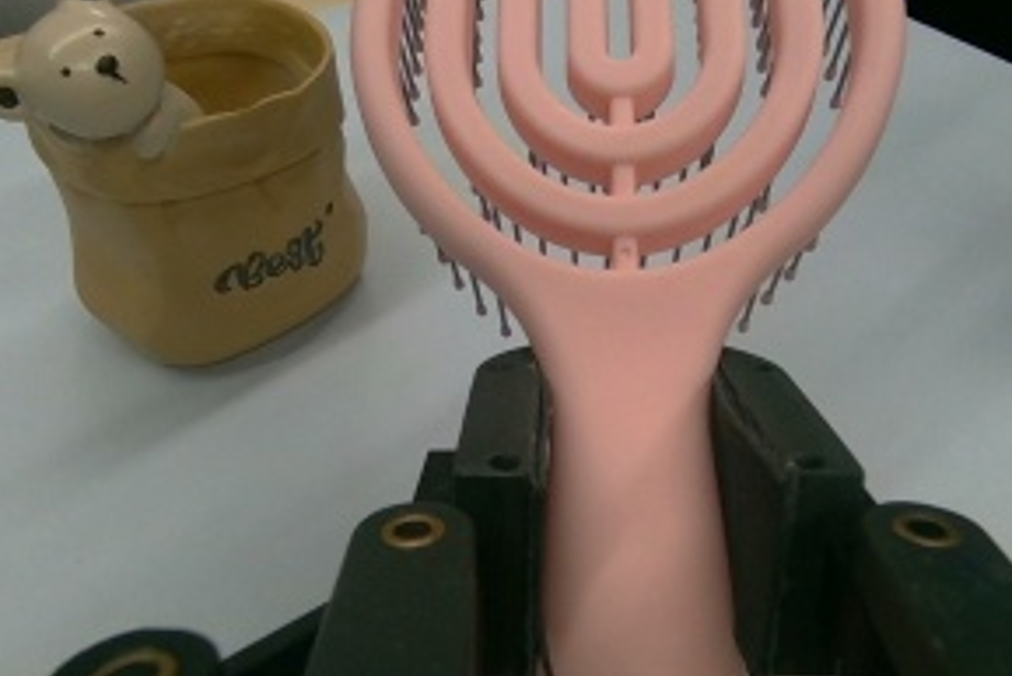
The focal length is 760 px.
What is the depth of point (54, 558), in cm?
18.5
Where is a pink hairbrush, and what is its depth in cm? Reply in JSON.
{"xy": [632, 236], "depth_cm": 8.5}
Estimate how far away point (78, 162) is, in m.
0.174
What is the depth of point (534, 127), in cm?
8.7
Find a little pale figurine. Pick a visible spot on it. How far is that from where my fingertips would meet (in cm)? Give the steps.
Where the fingertips would meet: pixel (608, 418), depth ≈ 11.4 cm
Little pale figurine: pixel (85, 85), depth ≈ 15.3 cm
Ahead = object depth - fingertip depth = 15.3 - 11.4 = 3.9 cm
Right of the fingertips ≈ -10.2 cm
Down from the fingertips ≈ -6.5 cm
Straight-line distance = √(ahead² + right² + down²) = √(3.9² + (-10.2)² + (-6.5)²) = 12.7 cm
